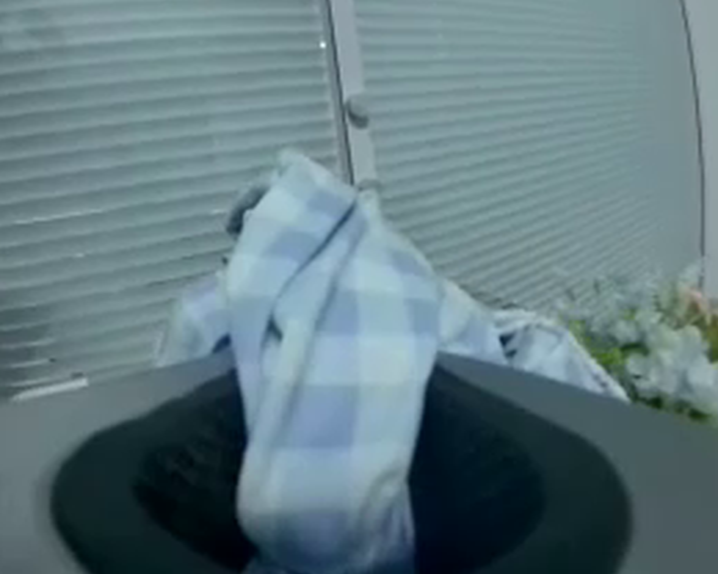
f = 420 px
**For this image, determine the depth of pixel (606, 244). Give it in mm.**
826 mm

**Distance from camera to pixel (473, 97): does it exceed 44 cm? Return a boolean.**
True

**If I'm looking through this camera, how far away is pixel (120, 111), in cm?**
39.5 cm

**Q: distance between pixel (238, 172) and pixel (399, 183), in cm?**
21.6 cm

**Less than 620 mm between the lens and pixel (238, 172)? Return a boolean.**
True

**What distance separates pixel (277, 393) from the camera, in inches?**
3.3 in

